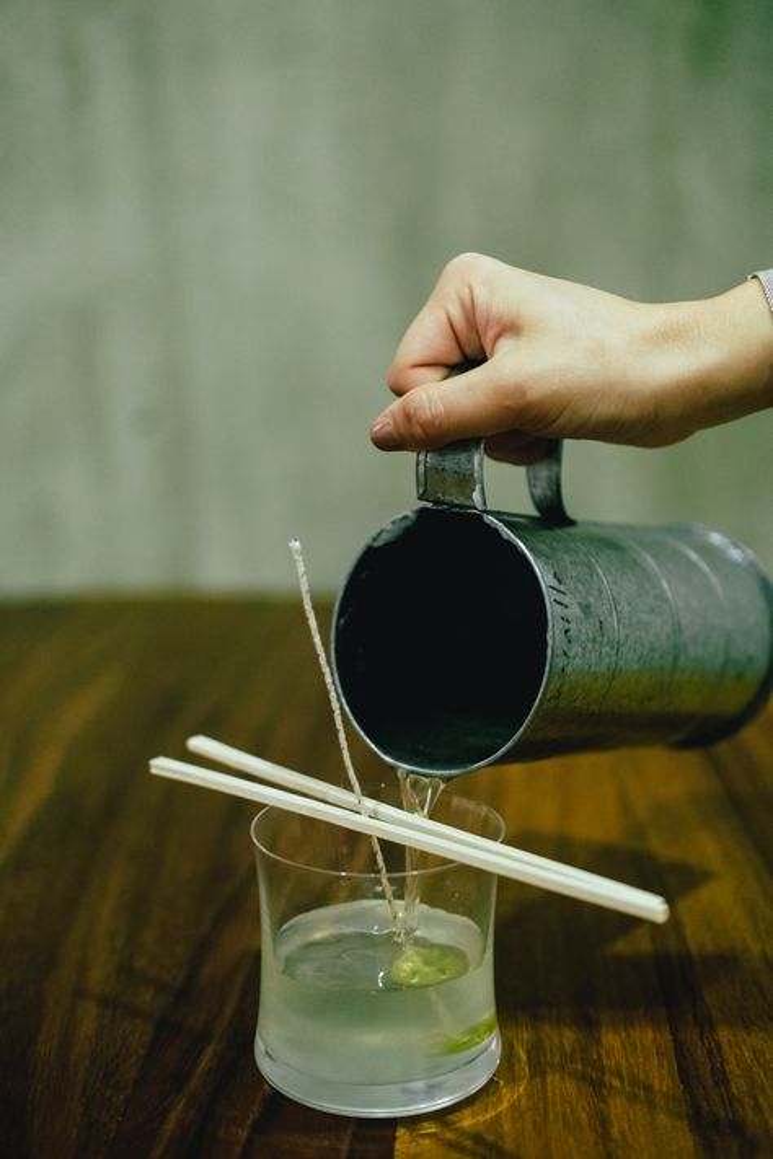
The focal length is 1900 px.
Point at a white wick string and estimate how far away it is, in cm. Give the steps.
Location: (340, 726)
Edges: (291, 540), (398, 938)
Size in the image = √((398 − 291)² + (938 − 540)²) = 412 px
Physical size ≈ 15.0 cm
Distance = focal length × physical size / size in the image = 1900 × 15.0 / 412 = 69.2 cm
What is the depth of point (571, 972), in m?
0.762
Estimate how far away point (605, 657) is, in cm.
73.0
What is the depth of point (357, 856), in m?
0.724
